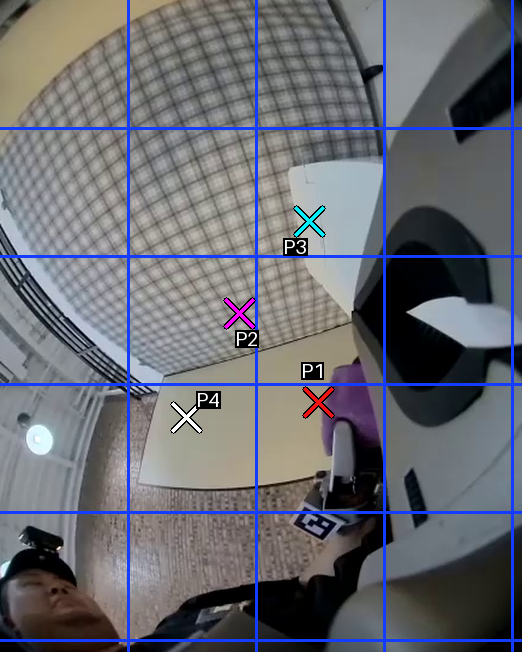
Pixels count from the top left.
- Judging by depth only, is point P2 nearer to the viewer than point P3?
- No
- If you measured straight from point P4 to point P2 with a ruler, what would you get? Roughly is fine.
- The segment joining point P4 and point P2 has a length of 0.82 meters.
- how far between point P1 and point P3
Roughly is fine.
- The direct distance between point P1 and point P3 works out to 0.92 meters.
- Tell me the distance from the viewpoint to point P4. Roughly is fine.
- Along the camera's viewing axis, point P4 is 1.17 meters out.
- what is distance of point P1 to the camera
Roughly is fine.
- Measured from the camera, point P1 is 0.98 meters away.
